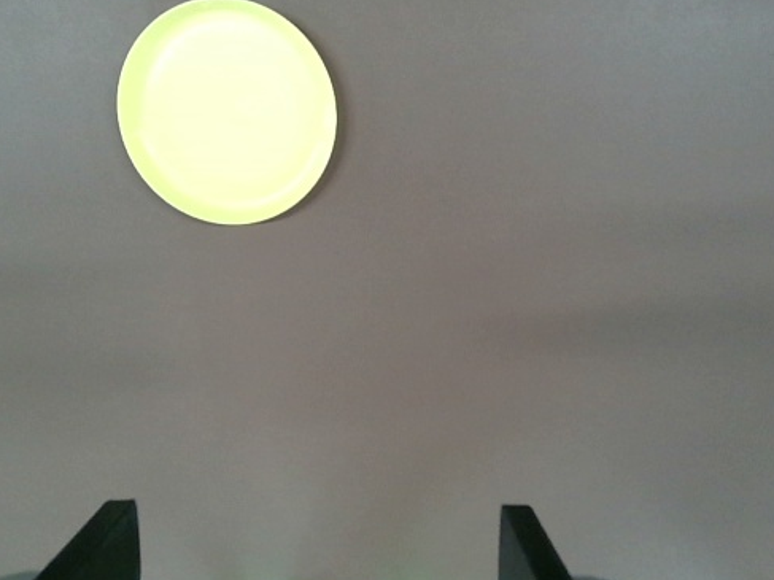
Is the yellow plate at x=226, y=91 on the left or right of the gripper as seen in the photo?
left
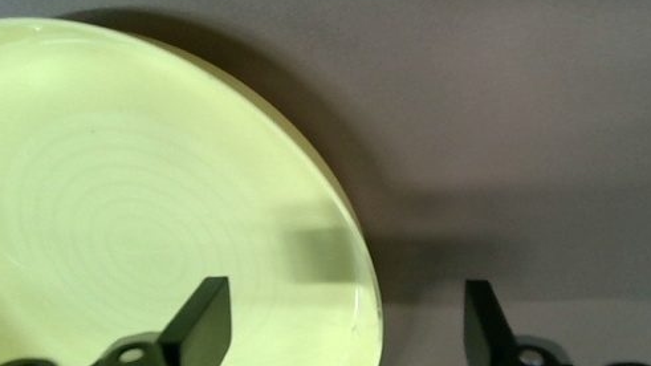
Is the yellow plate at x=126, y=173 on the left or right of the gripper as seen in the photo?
left
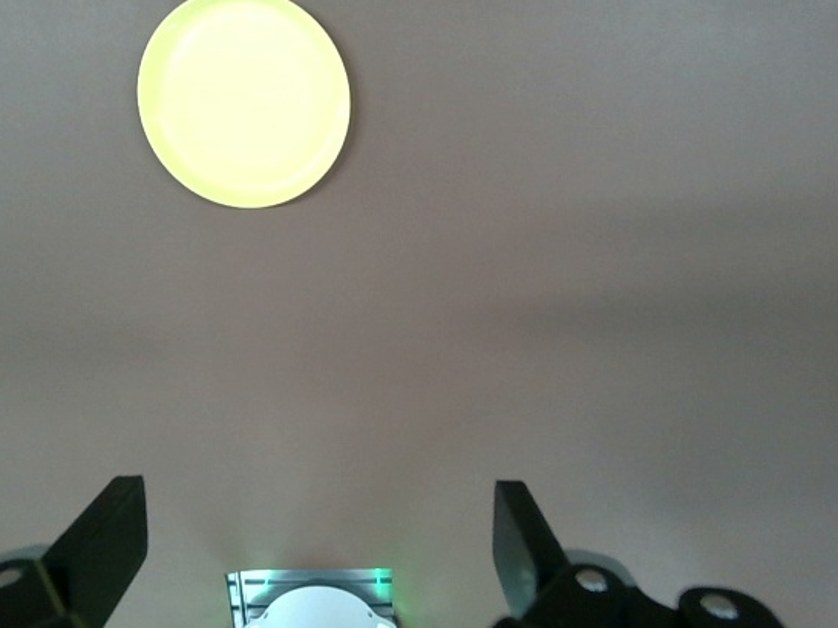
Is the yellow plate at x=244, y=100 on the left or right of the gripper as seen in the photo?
left
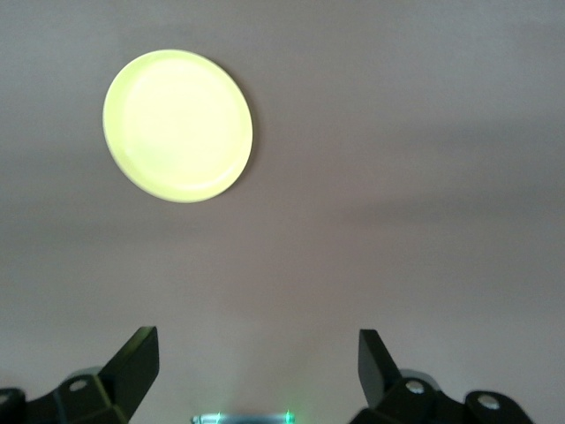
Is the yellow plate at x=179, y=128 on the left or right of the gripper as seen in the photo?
left
